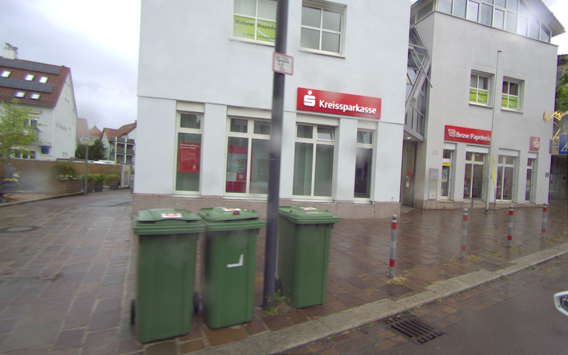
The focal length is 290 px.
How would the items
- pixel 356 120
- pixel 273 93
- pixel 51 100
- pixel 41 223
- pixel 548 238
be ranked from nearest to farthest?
1. pixel 273 93
2. pixel 41 223
3. pixel 548 238
4. pixel 356 120
5. pixel 51 100

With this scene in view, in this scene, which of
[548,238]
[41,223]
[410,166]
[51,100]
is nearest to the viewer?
[41,223]

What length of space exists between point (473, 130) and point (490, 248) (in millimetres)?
9712

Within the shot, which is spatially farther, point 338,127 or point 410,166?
point 410,166

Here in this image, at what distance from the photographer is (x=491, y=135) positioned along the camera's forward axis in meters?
14.6

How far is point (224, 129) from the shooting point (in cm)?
877

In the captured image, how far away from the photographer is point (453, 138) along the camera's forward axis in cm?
1381

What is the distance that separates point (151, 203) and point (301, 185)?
15.0ft

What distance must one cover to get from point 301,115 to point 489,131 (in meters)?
8.92

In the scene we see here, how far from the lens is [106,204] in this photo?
10310mm

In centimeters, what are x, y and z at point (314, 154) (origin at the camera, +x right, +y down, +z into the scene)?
(97, -80, 982)

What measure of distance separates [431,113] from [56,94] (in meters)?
41.1

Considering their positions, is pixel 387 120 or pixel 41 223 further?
pixel 387 120

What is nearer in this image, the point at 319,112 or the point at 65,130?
the point at 319,112

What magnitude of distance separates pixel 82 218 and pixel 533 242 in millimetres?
10717

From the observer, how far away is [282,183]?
29.8ft

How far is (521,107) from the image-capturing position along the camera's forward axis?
15.2m

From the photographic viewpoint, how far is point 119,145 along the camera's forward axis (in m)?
79.6

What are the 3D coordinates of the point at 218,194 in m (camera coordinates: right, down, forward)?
(-2.00, 0.42, 8.63)

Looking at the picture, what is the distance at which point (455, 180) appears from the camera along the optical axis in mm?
13929

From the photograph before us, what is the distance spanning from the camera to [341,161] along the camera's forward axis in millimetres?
9464

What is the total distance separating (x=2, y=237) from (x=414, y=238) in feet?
46.2

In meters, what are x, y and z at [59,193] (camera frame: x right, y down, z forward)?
(-10.84, 0.62, 13.95)
